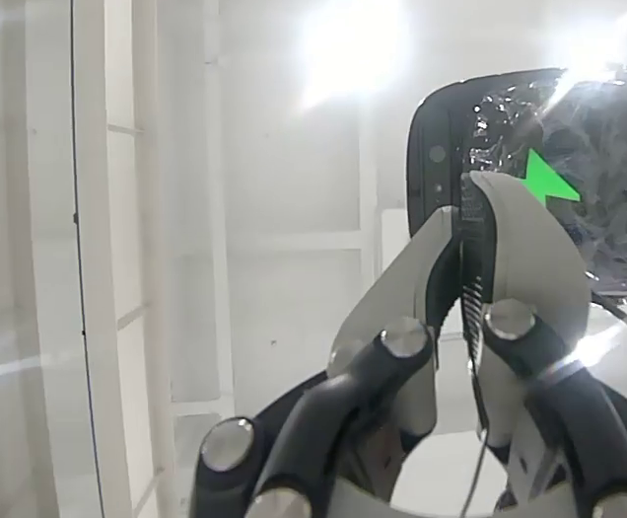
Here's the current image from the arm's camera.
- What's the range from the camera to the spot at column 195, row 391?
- 723.5 cm
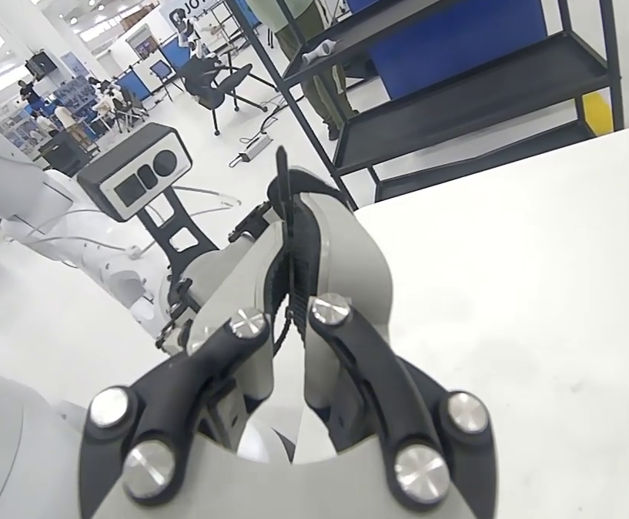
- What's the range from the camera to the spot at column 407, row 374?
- 8.0 cm
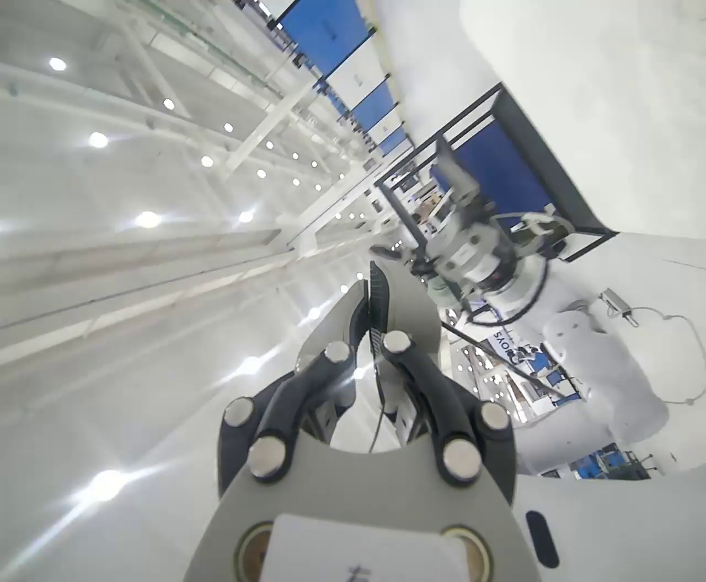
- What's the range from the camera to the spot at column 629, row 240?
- 182.3 cm
